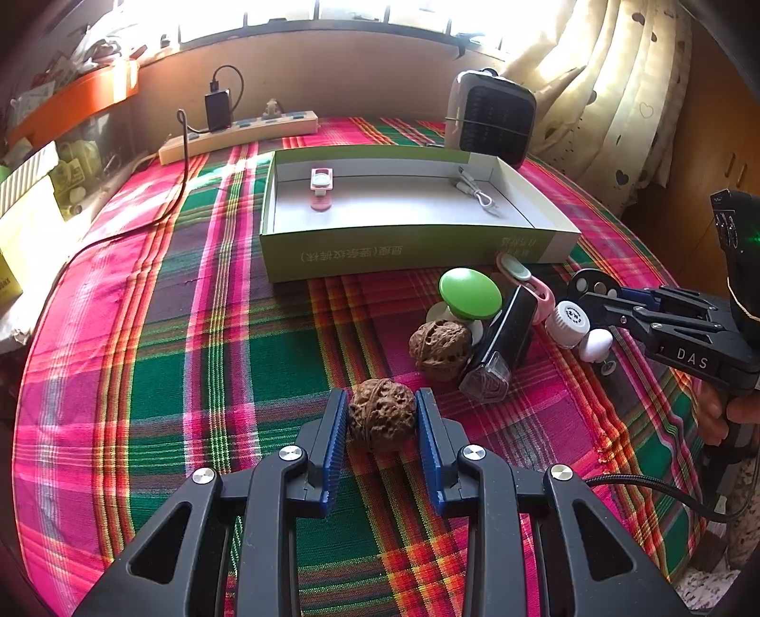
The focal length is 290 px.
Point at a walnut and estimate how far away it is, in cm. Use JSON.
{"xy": [381, 414], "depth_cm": 10.3}
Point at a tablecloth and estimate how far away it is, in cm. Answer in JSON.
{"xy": [166, 342], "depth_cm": 13.6}
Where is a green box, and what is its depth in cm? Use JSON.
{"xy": [380, 249], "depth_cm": 16.7}
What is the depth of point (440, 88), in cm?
47.7
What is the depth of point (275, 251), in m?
0.15
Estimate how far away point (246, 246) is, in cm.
18.9
